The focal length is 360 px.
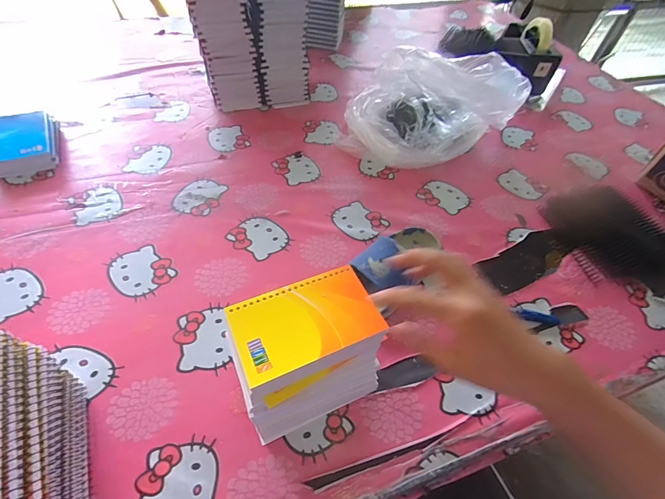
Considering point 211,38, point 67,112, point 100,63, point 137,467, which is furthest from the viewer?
point 100,63

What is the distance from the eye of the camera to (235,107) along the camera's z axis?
2.414ft

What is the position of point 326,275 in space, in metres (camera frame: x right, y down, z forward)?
(-0.006, 0.026, 0.364)

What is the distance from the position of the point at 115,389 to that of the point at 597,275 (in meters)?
0.643

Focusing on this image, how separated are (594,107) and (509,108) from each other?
1.110ft

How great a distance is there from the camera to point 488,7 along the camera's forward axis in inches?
49.36

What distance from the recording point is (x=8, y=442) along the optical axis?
9.60 inches

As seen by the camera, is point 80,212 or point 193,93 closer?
point 80,212

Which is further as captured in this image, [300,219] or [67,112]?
[67,112]

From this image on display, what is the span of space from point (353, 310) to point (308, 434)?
0.147 metres

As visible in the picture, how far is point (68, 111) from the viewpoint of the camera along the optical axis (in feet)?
2.279

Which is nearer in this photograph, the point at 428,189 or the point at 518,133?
the point at 428,189

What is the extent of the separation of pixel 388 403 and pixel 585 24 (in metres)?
2.375

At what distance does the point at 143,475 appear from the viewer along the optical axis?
1.124 feet

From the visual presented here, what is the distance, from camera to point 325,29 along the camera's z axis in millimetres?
894

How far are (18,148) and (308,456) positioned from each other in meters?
0.631

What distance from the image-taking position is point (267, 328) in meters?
0.322

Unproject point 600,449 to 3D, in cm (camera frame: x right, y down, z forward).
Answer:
(20.2, 15.1, 27.2)

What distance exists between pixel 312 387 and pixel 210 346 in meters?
0.151

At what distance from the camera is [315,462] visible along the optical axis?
0.359 meters

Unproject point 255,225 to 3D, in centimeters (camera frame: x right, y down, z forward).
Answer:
(-11.8, -3.7, 55.1)

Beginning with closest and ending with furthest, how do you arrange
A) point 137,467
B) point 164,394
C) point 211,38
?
1. point 137,467
2. point 164,394
3. point 211,38

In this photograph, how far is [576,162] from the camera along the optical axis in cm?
72.2
